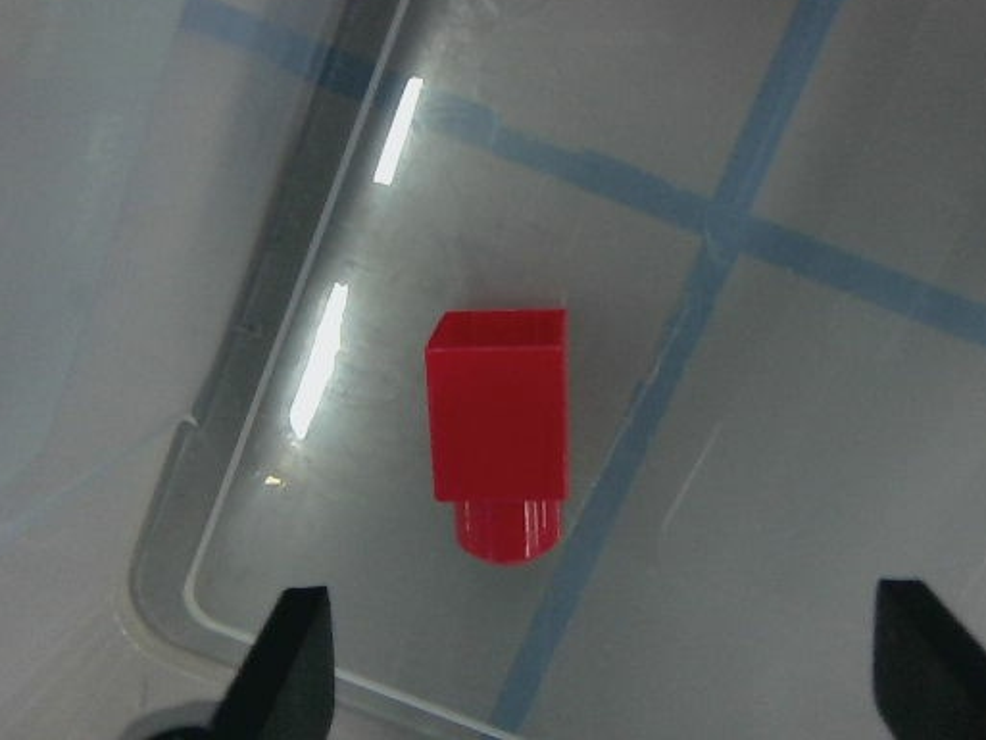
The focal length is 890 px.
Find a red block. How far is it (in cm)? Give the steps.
Position in the image: (494, 364)
Edges: (495, 312), (500, 562)
Span in pixels = √((500 - 495)² + (562 - 312)²) = 250 px
Actual span ≈ 5.8 cm
Depth = focal length · actual span / span in pixels = 890 · 5.8 / 250 = 20.6 cm
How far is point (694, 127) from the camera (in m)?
0.215
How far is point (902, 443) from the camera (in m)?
0.231
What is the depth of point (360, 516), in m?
0.242
